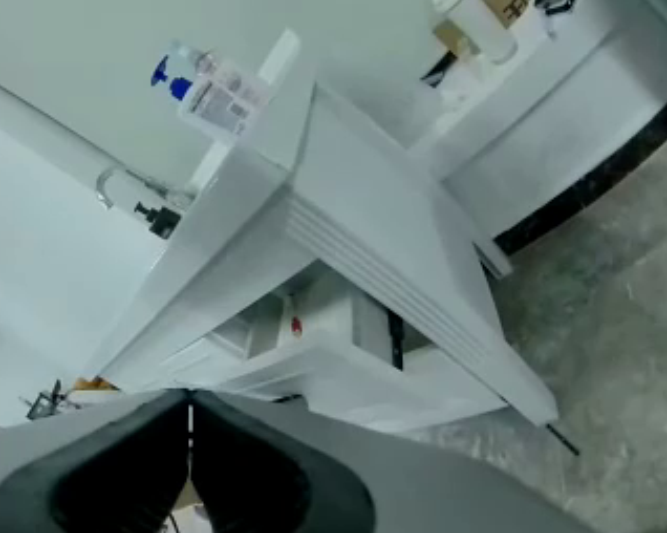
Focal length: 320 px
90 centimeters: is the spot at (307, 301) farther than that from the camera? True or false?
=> false
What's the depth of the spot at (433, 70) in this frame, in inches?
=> ~30.2 inches
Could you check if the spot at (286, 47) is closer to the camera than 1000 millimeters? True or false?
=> true
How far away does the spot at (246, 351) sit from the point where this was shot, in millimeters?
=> ~529 millimeters
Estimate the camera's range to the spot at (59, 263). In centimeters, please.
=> ~115.5 centimeters
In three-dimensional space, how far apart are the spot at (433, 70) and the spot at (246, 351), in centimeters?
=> ~79.6 centimeters
